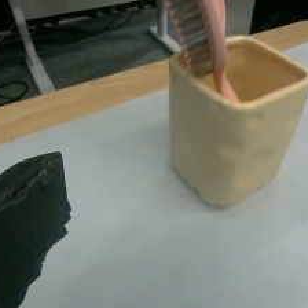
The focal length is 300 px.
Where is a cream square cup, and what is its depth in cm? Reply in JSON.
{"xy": [234, 135], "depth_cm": 19.0}
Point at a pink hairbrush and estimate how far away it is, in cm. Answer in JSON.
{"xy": [197, 36], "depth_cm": 17.2}
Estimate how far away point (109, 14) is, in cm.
201.7
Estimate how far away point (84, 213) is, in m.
0.249
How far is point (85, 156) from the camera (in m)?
0.294
